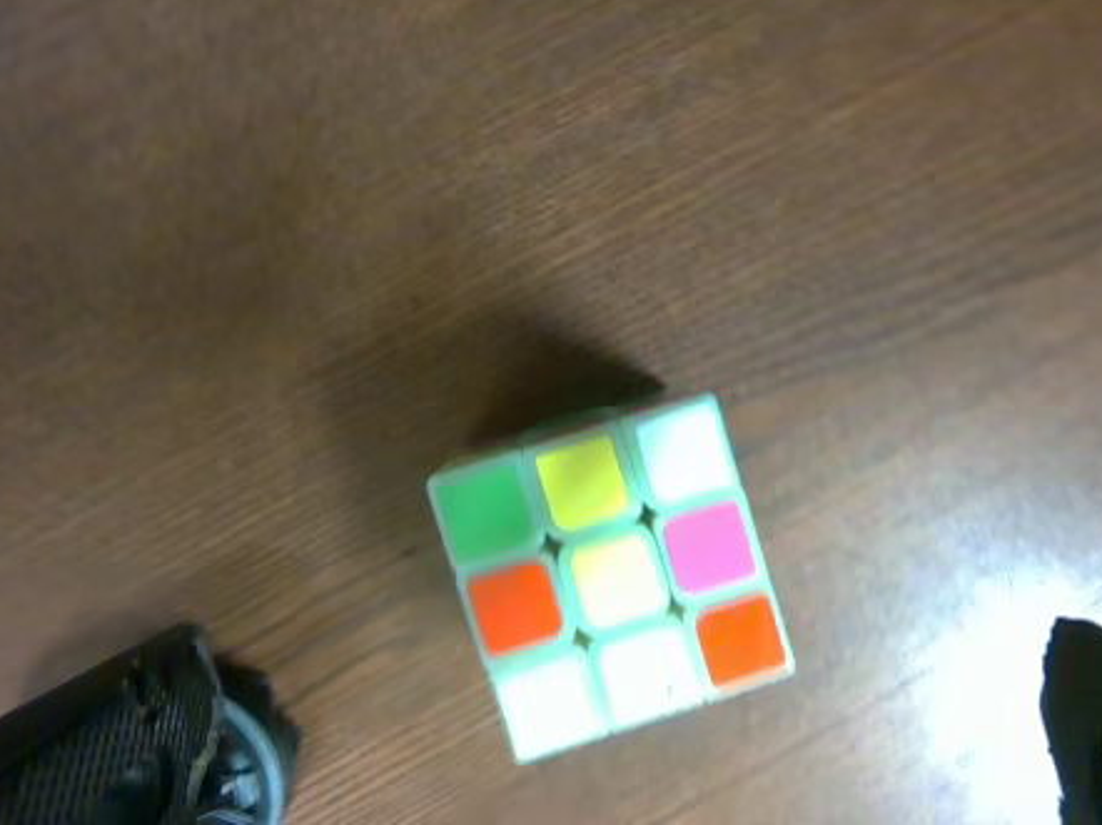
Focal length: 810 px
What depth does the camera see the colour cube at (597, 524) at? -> around 0.150 metres
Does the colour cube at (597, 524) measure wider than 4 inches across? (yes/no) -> no
